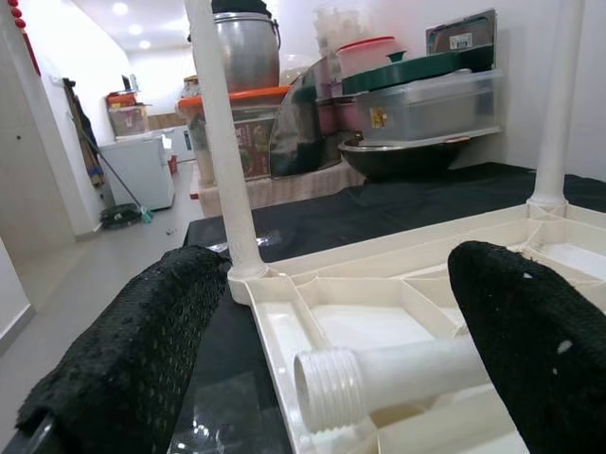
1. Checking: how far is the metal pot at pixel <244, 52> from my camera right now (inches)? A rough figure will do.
approx. 45 in
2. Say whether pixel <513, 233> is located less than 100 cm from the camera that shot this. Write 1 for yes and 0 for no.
1
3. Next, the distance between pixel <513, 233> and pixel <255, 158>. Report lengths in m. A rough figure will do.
approx. 0.81 m
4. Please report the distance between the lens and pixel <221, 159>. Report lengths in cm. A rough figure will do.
approx. 42 cm
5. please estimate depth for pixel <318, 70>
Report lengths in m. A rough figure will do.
approx. 1.20 m
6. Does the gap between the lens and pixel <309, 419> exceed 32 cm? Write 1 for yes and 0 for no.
0
